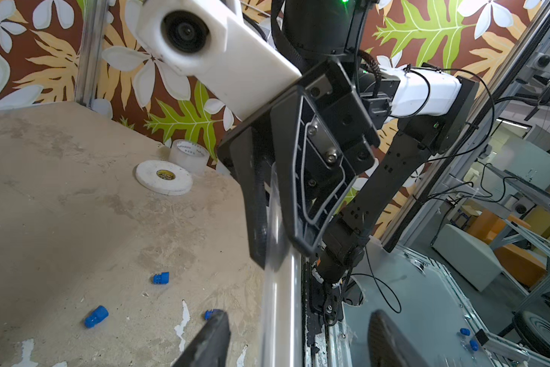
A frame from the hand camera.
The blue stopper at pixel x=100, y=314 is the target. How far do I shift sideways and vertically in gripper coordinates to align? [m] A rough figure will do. 0.24 metres left and 0.19 metres down
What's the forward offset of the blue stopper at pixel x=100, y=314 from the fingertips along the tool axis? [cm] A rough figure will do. 15 centimetres
